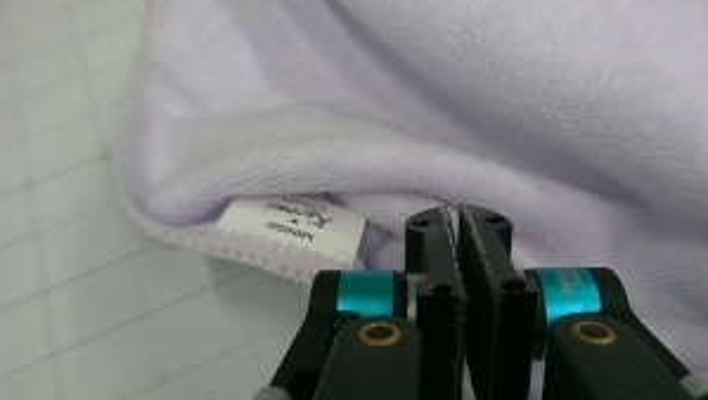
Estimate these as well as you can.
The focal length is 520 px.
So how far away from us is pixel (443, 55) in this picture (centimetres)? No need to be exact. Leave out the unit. 16
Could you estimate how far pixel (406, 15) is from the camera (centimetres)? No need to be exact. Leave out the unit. 16
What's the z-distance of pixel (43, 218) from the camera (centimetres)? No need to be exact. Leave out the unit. 16
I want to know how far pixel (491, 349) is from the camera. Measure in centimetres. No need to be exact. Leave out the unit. 8
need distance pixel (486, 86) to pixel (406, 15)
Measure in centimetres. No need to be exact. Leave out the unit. 3
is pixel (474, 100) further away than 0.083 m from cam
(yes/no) Yes
